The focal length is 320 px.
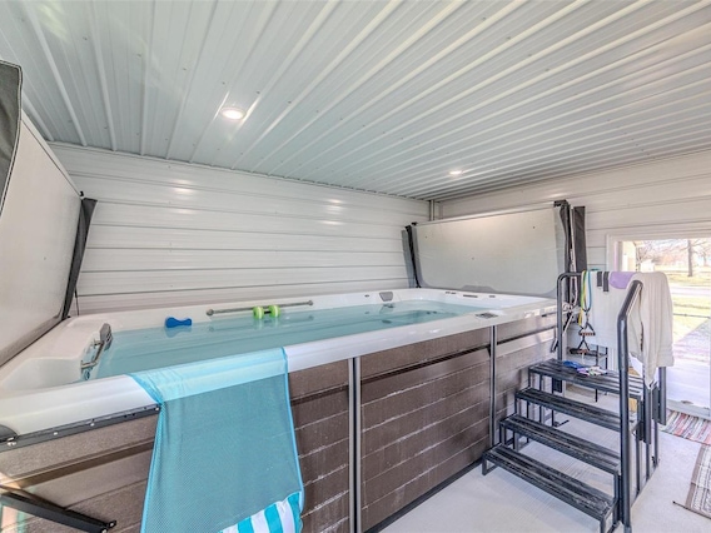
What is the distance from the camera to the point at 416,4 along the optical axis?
128cm

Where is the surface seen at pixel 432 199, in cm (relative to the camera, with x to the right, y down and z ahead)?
(124, -109, 522)

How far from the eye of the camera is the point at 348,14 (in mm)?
1309

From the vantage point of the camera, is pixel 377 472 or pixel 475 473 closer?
pixel 377 472

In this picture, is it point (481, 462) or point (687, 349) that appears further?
point (687, 349)

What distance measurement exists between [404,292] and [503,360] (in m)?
2.34

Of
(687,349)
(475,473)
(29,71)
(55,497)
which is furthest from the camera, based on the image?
(687,349)

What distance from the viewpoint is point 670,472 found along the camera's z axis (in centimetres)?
224

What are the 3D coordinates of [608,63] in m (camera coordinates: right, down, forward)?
(1.31, -1.05, 1.70)

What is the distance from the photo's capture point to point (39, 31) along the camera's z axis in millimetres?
1325

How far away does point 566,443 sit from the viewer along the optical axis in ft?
6.52

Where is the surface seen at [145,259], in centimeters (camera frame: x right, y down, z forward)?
(-197, -6, 289)

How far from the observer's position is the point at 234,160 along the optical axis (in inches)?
120

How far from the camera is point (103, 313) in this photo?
251 cm

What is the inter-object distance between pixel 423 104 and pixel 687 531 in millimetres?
2784

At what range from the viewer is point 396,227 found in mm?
4882

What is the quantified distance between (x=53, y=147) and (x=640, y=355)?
4.50m

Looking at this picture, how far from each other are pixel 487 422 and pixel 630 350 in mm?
1009

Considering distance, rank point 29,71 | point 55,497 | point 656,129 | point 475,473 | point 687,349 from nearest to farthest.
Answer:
point 55,497 < point 29,71 < point 475,473 < point 656,129 < point 687,349

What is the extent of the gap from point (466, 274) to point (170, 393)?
400 centimetres

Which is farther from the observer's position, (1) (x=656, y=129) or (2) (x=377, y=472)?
(1) (x=656, y=129)

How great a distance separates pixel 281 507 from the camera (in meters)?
1.22

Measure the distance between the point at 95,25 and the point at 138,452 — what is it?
1.71 metres
